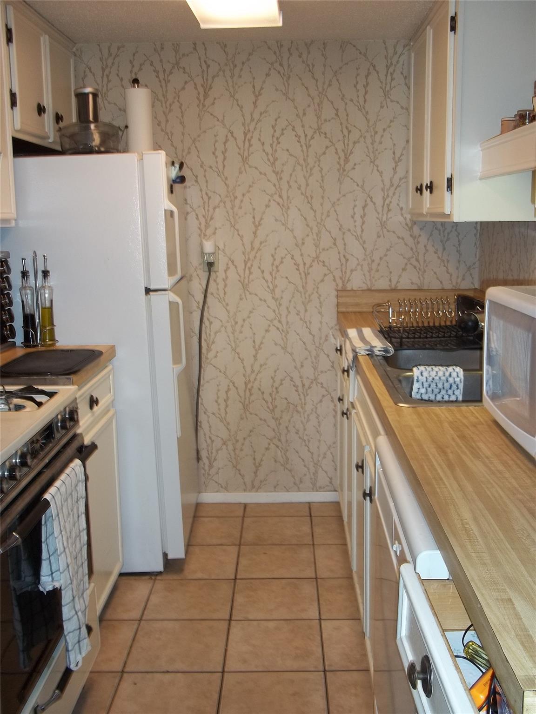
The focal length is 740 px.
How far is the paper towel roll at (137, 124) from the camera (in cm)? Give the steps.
Edges: (138, 86), (140, 154)
Real size ≈ 27.2 cm
Apparent size = √((140 - 138)² + (154 - 86)²) = 68 px
Distance from the camera = focal length × real size / apparent size = 740 × 27.2 / 68 = 296.0 cm
